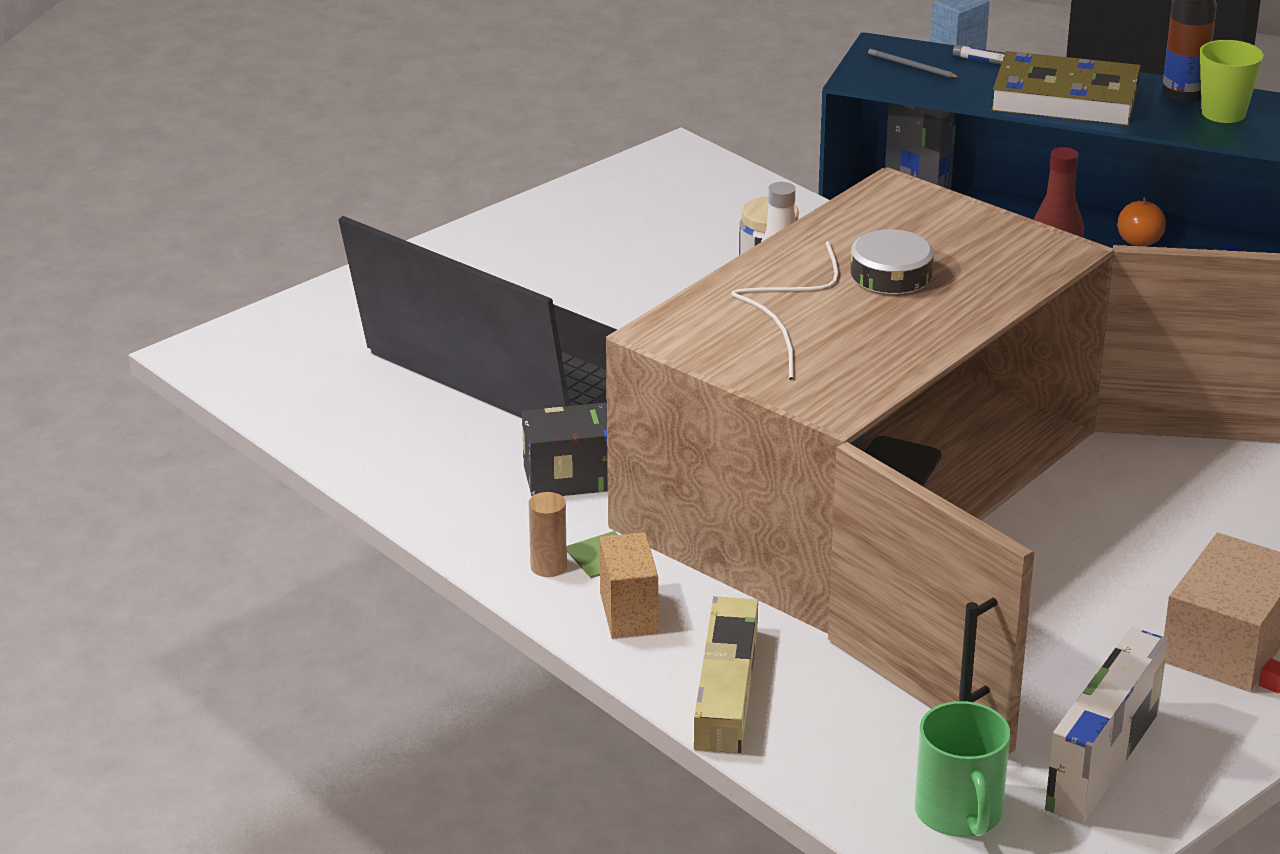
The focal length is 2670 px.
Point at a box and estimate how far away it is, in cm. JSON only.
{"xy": [726, 675], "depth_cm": 252.5}
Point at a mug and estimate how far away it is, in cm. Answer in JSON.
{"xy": [961, 768], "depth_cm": 235.1}
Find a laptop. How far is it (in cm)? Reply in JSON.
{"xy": [472, 326], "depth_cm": 292.9}
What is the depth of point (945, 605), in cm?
247.0
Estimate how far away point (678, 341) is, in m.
2.671
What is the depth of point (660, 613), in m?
2.674
